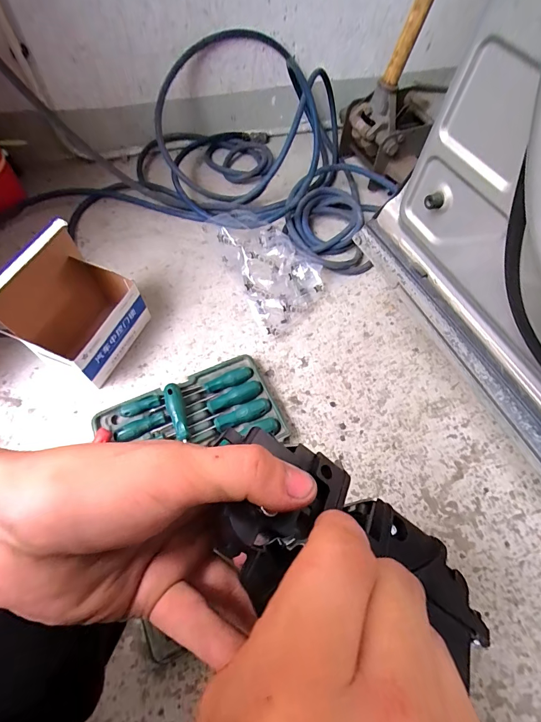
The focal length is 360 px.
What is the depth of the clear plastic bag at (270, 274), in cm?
74.5
